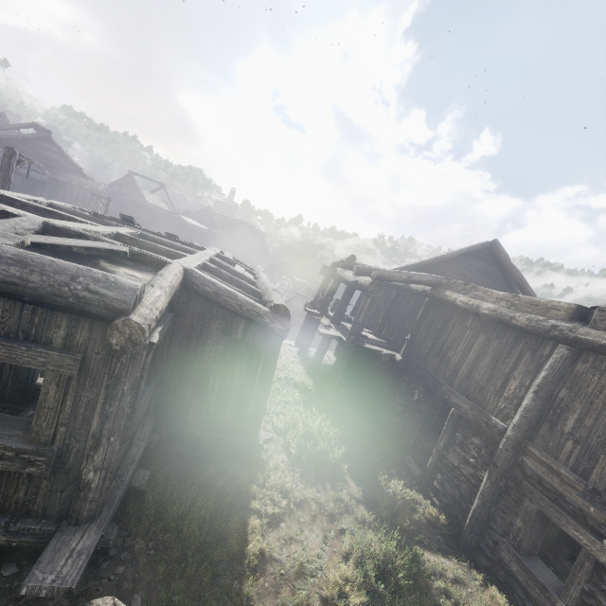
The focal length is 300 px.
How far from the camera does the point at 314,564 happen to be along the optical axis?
4.87 m

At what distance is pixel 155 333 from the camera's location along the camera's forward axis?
446 centimetres

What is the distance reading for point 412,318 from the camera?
11195 mm

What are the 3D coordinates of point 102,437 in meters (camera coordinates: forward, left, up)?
(3.62, 2.40, -1.61)

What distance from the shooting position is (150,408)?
5.86 m

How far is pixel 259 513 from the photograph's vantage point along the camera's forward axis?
541 cm

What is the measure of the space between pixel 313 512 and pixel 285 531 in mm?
896

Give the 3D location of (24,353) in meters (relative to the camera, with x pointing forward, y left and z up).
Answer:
(3.26, 3.00, -0.55)

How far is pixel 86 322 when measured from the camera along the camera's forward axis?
346cm

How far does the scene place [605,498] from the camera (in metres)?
4.72

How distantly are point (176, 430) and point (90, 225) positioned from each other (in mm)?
4819

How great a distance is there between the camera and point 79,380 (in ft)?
11.5

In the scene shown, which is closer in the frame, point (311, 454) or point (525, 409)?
point (525, 409)

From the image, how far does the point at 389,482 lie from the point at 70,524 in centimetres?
648

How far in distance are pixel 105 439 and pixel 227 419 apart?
299cm

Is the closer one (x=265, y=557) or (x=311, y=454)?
(x=265, y=557)

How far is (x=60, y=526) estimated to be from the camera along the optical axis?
3629 mm

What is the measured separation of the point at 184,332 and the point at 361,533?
16.3 feet

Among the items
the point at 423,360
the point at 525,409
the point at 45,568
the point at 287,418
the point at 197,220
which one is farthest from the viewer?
the point at 197,220

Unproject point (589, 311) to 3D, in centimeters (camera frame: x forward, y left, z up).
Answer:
(617, -583, -18)

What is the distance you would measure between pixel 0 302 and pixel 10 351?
54cm

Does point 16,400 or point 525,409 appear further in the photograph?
point 525,409

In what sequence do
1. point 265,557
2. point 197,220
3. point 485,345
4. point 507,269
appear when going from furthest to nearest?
point 197,220 → point 507,269 → point 485,345 → point 265,557
